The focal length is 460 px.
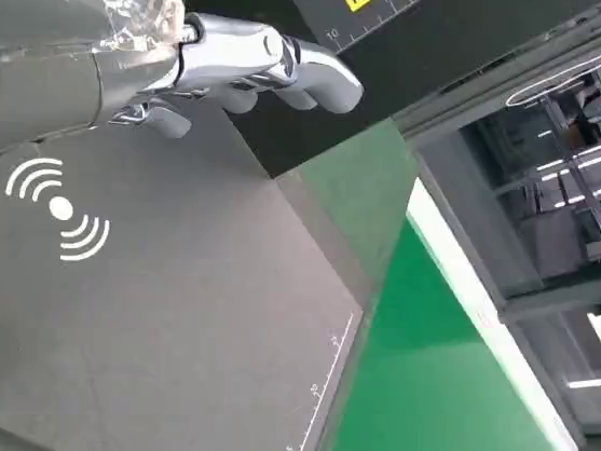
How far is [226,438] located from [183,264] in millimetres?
107

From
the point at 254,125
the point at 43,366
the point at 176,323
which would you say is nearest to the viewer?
the point at 43,366

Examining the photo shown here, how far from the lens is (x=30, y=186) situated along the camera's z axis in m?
0.218

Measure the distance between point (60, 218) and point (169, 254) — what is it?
2.83 inches

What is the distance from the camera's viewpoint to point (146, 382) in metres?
0.235

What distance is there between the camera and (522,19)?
0.276 meters

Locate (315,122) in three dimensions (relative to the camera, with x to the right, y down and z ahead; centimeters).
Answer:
(1.0, -7.7, 35.1)

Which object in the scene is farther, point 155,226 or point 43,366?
point 155,226

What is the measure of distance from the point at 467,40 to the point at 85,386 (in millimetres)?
288

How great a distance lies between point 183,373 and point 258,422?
0.066m

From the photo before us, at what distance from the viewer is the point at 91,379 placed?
21.0 centimetres

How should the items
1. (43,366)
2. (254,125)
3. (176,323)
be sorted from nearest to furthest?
(43,366)
(176,323)
(254,125)

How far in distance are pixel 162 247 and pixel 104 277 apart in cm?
4.8

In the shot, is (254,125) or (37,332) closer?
(37,332)

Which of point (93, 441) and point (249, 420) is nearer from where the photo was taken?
point (93, 441)

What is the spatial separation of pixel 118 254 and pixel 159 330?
49mm

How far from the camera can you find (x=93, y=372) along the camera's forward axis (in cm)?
21.3

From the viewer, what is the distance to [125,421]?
0.715 ft

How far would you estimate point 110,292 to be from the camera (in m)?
0.236

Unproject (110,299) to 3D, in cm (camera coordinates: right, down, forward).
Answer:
(-10.1, 3.9, 23.5)

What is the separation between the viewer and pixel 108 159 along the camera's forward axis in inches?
10.47

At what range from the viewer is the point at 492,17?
0.919 feet

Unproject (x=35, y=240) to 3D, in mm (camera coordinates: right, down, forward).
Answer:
(-129, 7, 211)
